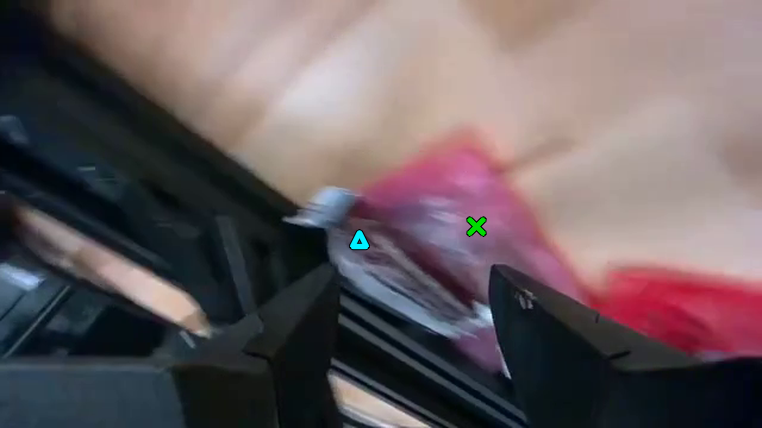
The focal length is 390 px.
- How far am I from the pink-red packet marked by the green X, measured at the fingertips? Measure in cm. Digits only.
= 2.9
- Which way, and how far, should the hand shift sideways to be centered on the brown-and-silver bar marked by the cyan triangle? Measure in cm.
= 1.8 to the left
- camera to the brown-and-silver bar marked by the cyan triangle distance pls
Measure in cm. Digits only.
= 13.0
